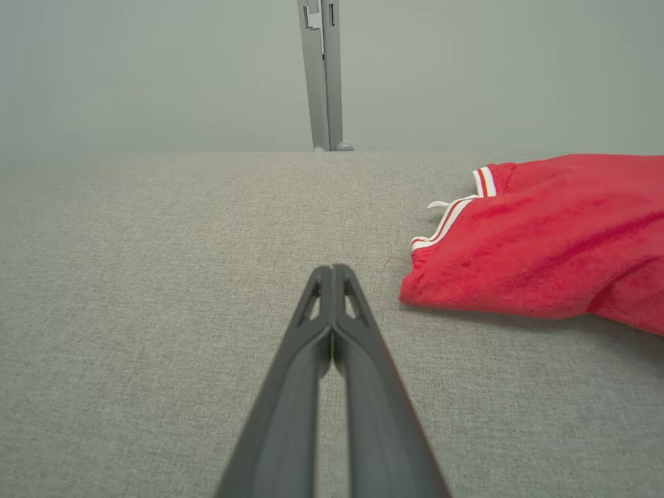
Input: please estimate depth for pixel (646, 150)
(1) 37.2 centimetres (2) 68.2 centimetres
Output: (2)
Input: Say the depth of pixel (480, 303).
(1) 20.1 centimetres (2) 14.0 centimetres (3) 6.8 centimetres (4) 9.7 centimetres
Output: (1)
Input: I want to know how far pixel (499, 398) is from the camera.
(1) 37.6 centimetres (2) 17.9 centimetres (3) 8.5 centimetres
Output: (2)
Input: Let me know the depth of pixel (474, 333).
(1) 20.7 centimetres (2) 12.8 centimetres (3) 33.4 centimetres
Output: (1)
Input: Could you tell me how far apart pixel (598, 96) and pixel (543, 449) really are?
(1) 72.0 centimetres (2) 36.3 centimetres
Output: (1)
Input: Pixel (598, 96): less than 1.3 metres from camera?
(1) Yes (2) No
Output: (1)
